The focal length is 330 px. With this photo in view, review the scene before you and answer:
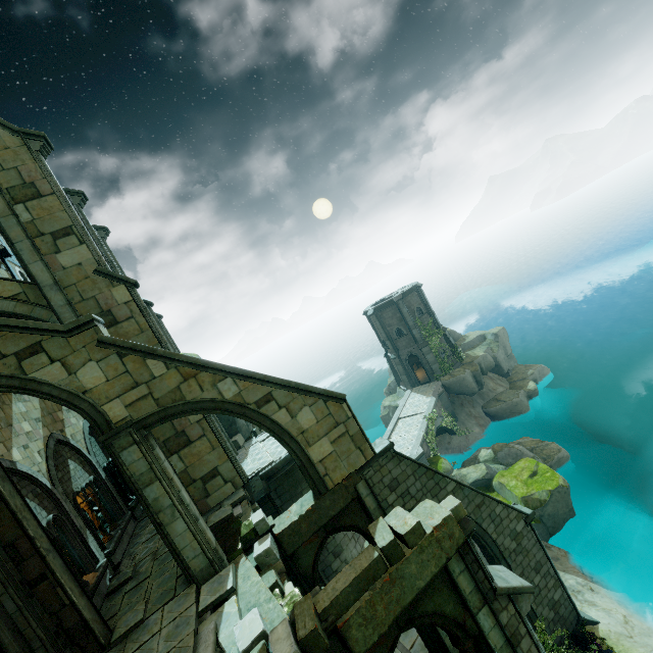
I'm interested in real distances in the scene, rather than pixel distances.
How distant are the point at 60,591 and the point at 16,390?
16.3 ft

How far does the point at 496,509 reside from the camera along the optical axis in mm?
12383

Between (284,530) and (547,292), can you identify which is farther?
(547,292)

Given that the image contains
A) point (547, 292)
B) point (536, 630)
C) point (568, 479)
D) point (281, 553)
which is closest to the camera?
point (281, 553)

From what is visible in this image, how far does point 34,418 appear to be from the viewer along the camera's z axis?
1271 cm

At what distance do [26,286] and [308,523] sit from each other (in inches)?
499

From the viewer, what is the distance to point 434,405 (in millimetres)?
29359

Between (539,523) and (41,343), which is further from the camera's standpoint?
(539,523)

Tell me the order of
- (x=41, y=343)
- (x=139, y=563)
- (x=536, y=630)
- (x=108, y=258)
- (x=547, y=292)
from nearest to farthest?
(x=41, y=343), (x=139, y=563), (x=536, y=630), (x=108, y=258), (x=547, y=292)

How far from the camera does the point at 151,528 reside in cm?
1410

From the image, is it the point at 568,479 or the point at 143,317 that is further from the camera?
the point at 568,479

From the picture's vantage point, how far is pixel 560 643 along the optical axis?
41.6 ft

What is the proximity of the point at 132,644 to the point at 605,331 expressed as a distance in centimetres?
6533

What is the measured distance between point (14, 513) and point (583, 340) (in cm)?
6712

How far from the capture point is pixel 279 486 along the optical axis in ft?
46.0

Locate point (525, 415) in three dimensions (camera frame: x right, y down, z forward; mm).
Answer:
(18529, 8293, 30328)

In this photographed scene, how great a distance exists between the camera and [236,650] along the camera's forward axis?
20.1 ft

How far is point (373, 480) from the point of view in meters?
10.8

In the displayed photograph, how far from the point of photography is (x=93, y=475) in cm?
1439

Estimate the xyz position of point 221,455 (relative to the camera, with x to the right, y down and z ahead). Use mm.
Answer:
(-4207, 5192, 13133)

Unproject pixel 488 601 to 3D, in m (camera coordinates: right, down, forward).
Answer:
(3.49, 5.94, 7.05)

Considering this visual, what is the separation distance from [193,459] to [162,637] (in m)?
5.83

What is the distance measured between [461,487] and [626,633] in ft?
31.0
